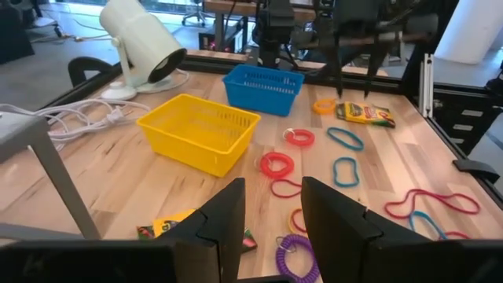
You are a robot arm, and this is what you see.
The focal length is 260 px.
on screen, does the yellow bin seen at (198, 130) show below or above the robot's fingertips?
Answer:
The yellow bin seen at (198, 130) appears above the robot's fingertips in the picture.
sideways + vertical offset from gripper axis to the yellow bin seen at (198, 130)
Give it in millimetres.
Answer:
It's 108 millimetres to the left and 75 millimetres down in the gripper's frame.
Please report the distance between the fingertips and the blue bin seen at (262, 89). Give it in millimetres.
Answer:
The gap is 401 millimetres.
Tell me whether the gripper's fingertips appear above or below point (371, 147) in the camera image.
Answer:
In the camera image, the gripper's fingertips are below point (371, 147).
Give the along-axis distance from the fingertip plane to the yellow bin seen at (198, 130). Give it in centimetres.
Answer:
Around 33.4 centimetres to go.
